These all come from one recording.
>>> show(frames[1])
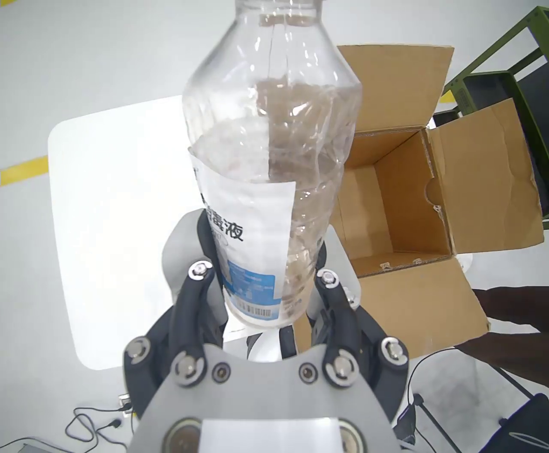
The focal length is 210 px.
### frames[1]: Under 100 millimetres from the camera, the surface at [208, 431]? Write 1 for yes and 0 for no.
1

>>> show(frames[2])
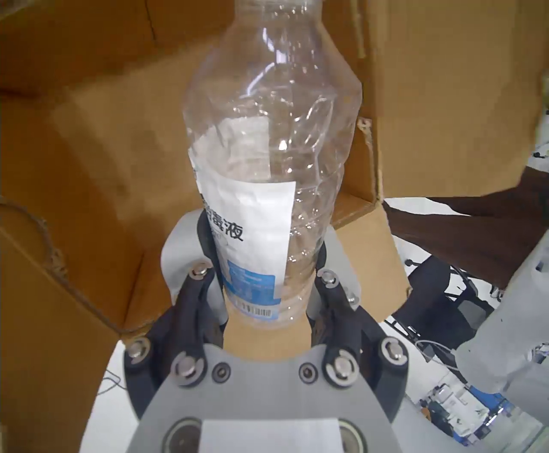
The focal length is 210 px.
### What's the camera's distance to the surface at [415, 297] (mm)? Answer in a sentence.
It's 1147 millimetres away.

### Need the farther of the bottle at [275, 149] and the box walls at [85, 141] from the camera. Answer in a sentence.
The box walls are further.

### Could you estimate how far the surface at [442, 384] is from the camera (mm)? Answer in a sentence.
It's roughly 2548 millimetres from the lens.

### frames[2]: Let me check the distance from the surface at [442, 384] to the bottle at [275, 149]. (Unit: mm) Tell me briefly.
About 4068 millimetres apart.

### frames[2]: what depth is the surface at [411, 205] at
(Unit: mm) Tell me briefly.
Maybe 1110 millimetres.

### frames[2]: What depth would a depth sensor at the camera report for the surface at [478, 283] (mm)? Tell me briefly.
Roughly 1277 millimetres from the viewpoint.

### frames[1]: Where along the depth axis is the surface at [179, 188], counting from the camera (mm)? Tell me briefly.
Roughly 470 millimetres.

